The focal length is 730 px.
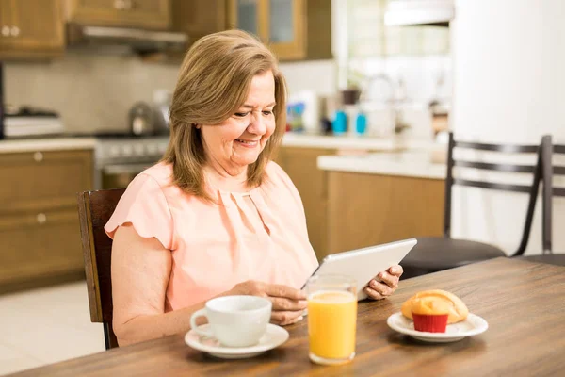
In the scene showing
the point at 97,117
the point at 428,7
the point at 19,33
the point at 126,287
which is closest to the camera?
the point at 126,287

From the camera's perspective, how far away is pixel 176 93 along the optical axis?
1.51 metres

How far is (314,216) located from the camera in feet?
15.6

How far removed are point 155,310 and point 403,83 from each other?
13.9 ft

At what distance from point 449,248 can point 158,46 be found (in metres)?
3.16

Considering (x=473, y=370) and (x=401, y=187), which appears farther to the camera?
(x=401, y=187)

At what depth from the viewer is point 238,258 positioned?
145cm

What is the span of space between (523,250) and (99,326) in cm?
200

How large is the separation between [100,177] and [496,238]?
2541 mm

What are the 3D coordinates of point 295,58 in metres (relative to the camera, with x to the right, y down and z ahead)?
(0.09, -0.90, 5.04)

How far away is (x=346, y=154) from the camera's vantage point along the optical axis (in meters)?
4.50

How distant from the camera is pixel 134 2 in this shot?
4.86 meters

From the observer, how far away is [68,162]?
441cm

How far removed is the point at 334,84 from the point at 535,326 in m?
4.28

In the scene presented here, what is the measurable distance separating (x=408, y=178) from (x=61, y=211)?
2259 millimetres

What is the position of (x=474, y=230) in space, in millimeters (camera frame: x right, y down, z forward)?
(825, 180, 3135)

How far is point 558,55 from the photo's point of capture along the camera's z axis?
2844 millimetres

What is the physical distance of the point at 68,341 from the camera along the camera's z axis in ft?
10.9

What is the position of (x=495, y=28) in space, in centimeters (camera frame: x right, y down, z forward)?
(88, -66, 302)

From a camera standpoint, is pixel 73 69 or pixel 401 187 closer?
pixel 401 187

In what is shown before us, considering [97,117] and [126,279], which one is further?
[97,117]

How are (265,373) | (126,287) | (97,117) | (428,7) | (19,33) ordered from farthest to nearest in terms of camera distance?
(97,117) → (19,33) → (428,7) → (126,287) → (265,373)

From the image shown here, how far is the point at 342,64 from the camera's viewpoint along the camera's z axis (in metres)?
5.60
